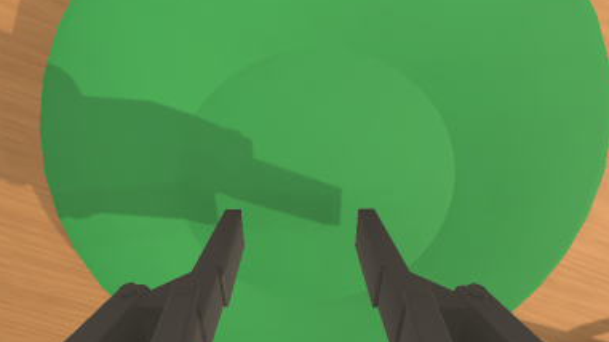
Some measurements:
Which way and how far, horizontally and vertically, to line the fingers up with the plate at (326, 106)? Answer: Right: 10 mm and up: 49 mm
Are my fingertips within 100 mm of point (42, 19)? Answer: No
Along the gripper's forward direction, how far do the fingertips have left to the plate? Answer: About 11 mm
